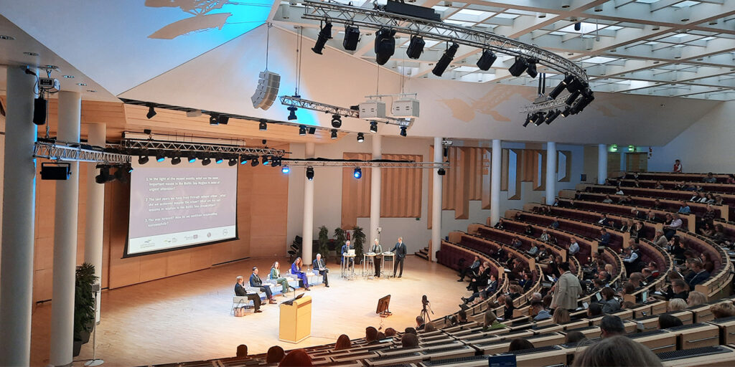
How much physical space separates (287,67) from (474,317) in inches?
255

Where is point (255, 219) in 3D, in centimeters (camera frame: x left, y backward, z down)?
(412, -1806, 134)

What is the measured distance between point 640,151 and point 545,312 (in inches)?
816

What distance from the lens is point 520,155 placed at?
22.3 meters

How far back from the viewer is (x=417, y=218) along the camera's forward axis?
67.1ft

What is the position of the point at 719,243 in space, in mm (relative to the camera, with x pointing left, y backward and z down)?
(-7461, -10359, 1270)

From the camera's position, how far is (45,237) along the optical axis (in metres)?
11.5

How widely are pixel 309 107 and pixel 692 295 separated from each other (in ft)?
25.5

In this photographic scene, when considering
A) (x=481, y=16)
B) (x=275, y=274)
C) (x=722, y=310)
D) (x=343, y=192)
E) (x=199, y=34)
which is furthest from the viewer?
(x=343, y=192)

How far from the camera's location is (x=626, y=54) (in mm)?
12094

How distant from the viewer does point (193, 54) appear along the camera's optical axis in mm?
8055

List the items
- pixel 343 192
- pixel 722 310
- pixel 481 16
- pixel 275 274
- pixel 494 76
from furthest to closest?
pixel 343 192 > pixel 494 76 > pixel 275 274 > pixel 481 16 > pixel 722 310

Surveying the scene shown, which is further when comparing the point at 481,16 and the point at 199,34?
the point at 481,16

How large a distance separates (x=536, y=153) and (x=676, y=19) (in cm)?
1346

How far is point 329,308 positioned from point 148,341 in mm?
4258

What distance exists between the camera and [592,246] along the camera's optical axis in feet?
43.2

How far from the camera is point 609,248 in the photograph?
13.3 metres

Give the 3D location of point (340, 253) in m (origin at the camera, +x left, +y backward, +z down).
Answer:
(1.01, -18.33, 2.62)

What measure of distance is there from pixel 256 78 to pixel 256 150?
15.2 ft

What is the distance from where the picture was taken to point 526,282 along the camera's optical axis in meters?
11.3

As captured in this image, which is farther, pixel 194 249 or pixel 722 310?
pixel 194 249

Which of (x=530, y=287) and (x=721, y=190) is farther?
(x=721, y=190)

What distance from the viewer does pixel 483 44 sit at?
7.69 metres
